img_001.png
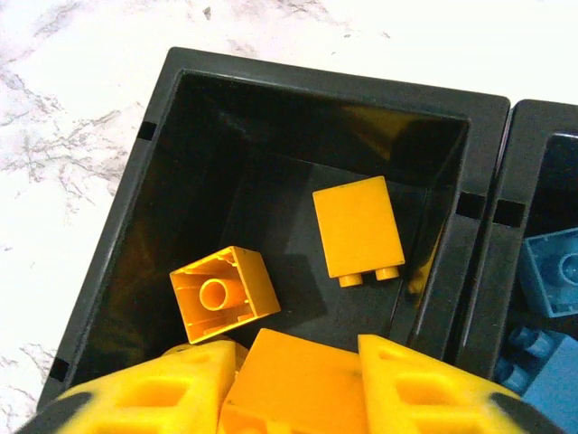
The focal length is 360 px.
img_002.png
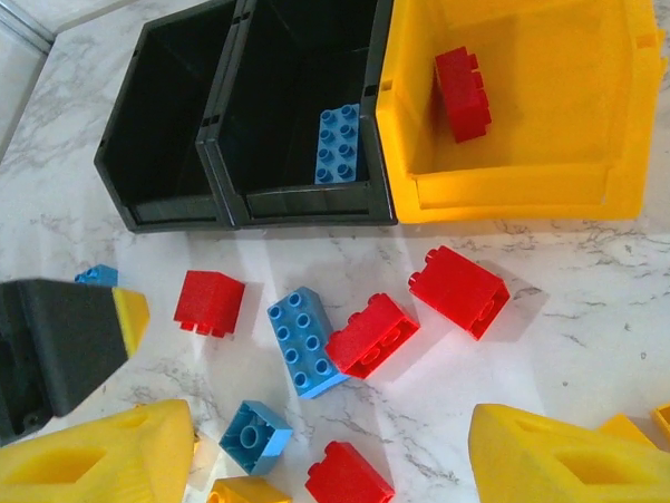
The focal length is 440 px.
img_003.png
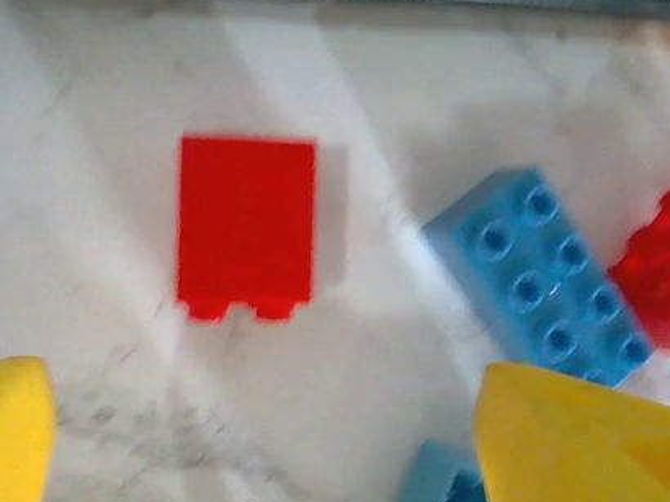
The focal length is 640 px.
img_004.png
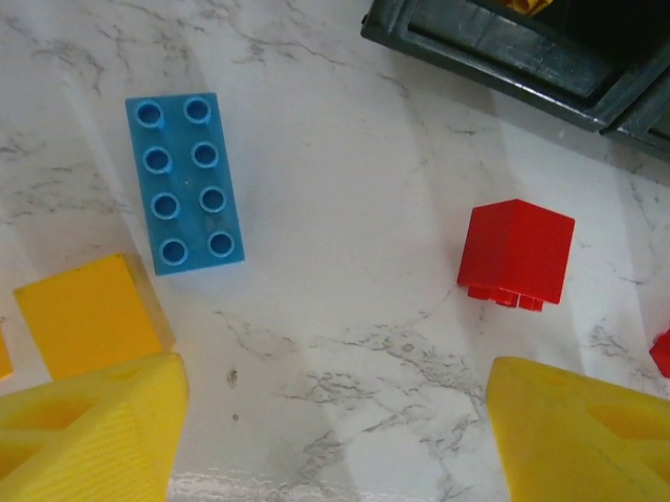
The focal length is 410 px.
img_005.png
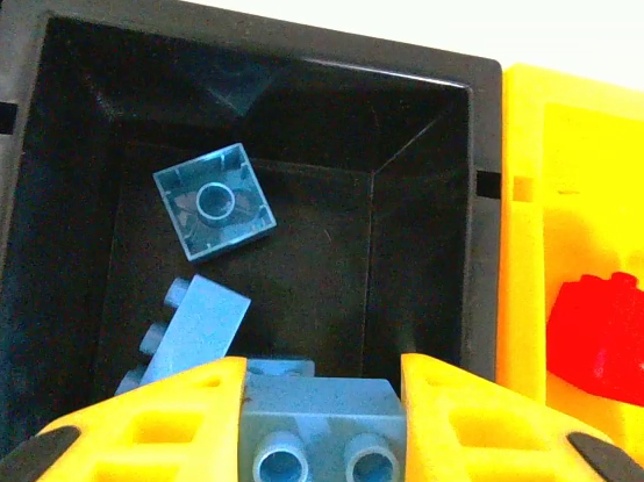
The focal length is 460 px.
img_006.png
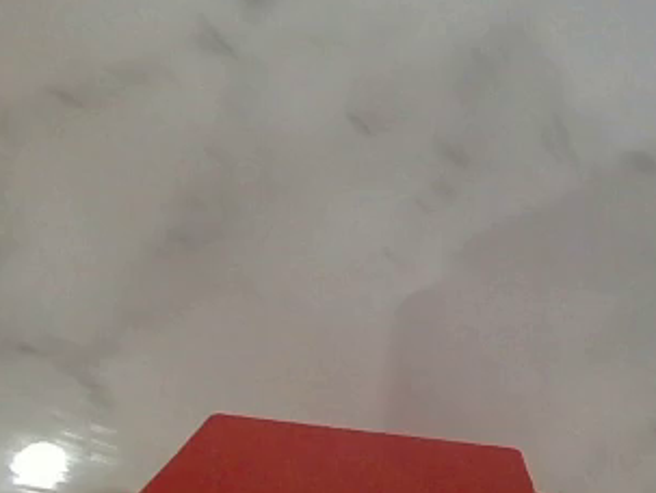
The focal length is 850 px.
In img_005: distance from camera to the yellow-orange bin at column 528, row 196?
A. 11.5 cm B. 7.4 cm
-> A
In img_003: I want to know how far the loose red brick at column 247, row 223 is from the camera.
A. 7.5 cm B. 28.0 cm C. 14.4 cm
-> C
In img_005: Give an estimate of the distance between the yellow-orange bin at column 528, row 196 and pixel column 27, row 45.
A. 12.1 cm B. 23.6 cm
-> A
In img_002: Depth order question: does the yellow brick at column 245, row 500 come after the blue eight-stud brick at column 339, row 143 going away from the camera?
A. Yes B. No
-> B
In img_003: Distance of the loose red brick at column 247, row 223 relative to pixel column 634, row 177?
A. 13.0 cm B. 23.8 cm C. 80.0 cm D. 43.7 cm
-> A
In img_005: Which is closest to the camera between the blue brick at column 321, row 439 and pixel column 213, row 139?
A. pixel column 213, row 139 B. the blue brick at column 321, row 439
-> B
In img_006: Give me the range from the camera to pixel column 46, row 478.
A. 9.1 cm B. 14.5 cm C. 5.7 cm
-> B
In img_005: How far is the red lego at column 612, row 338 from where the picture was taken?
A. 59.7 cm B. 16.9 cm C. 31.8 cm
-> B
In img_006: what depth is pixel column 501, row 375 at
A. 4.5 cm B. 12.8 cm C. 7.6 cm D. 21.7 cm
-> B
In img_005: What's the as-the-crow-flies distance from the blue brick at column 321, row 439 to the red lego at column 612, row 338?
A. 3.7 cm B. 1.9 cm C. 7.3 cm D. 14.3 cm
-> D
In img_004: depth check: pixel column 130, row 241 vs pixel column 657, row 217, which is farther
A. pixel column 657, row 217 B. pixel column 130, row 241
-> A
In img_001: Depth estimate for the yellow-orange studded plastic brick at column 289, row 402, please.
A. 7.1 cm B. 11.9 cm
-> A
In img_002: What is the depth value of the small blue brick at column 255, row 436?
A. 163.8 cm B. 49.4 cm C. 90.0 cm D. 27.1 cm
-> D
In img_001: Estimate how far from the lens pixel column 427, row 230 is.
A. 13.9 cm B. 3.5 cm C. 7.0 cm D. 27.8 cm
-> A
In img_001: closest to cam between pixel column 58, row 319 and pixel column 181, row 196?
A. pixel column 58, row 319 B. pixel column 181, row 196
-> B
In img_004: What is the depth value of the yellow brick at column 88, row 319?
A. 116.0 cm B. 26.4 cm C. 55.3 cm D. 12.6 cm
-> D
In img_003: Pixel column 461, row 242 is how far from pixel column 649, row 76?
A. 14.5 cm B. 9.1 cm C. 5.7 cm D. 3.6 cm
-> B
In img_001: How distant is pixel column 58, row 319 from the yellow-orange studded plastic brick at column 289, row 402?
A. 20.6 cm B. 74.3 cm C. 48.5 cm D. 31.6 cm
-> A
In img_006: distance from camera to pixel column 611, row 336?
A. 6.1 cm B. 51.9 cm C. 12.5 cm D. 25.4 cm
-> C
